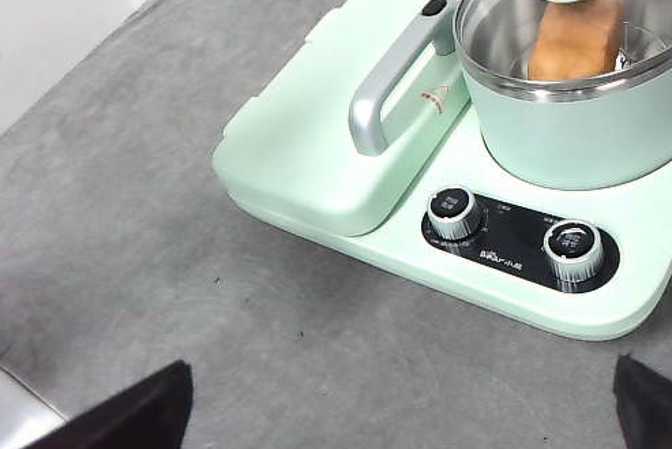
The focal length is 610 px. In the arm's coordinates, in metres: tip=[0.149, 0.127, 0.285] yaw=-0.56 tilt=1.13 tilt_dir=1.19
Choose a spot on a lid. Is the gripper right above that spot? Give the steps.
Lid: pixel (586, 2)
Going straight down, the gripper lands: below the picture
Offset right in the picture ≈ 0.076 m
Offset up in the picture ≈ 0.286 m
Picture right, in the arm's axes = (cos(yaw), sin(yaw)) = (cos(-0.56), sin(-0.56)) = (0.847, -0.531)
Picture up, in the arm's axes = (-sin(yaw), cos(yaw)) = (0.531, 0.847)
Move = offset right · picture right + offset up · picture up = 0.076 · (0.847, -0.531) + 0.286 · (0.531, 0.847) = (0.216, 0.202) m
Target = tip + move = (0.149, 0.127) + (0.216, 0.202) = (0.365, 0.329) m
Length of the move = √(0.216² + 0.202²) = 0.296 m
Lined up (within 0.02 m)? 0.296 ≥ 0.02, so no
